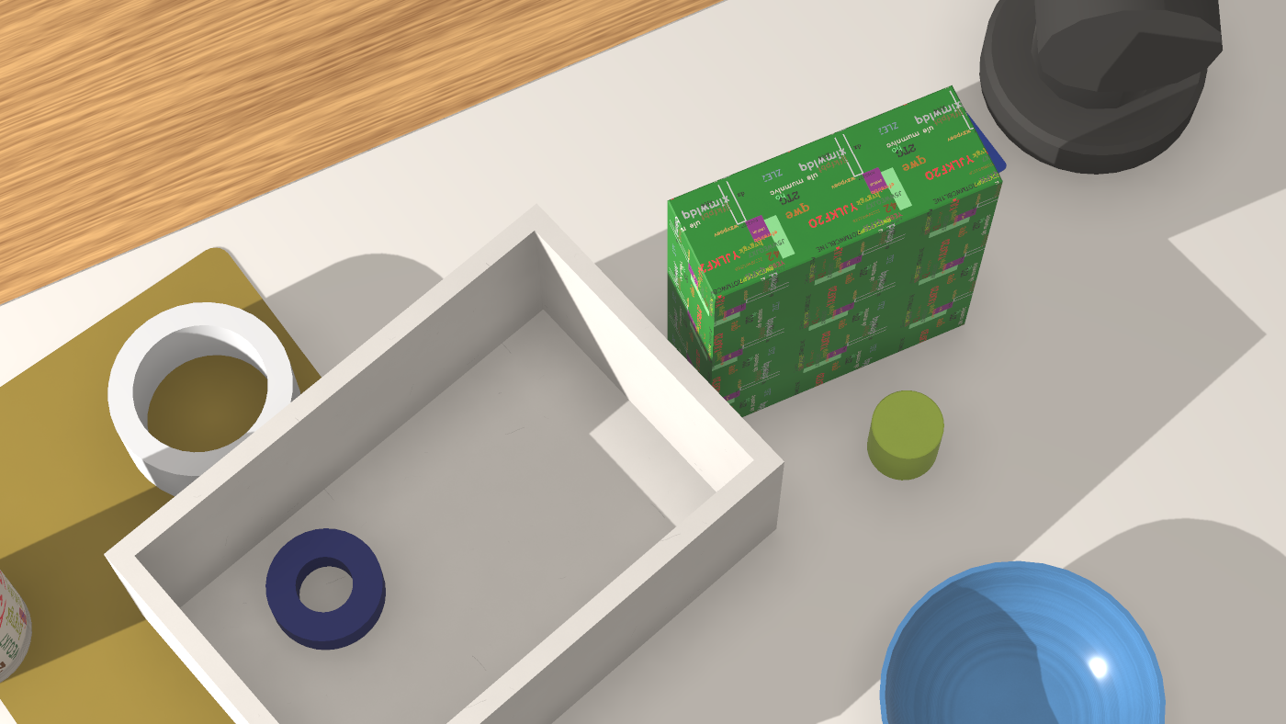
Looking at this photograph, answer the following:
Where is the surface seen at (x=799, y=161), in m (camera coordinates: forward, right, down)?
(1.483, 0.081, -0.104)

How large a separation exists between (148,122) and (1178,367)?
1309 mm

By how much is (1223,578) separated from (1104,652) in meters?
0.09

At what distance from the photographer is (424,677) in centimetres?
159.6

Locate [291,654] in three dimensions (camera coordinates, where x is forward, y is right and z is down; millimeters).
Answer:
(1601, -196, 163)

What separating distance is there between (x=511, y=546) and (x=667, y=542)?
0.493 feet

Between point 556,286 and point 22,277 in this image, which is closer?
point 556,286

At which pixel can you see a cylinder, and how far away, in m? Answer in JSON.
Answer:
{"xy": [905, 435], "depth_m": 1.605}

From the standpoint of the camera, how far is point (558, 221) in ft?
5.56

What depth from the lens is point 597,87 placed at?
5.665 ft

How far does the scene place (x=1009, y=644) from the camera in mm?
1599

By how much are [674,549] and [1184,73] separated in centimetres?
39.9

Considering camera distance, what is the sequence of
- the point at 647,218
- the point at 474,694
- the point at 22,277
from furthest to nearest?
the point at 22,277, the point at 647,218, the point at 474,694

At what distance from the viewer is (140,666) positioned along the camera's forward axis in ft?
5.26

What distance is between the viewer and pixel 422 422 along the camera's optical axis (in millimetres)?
1648

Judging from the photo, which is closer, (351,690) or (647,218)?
(351,690)

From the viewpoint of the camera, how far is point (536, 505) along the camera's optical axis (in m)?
1.63

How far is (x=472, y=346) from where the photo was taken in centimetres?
163.3
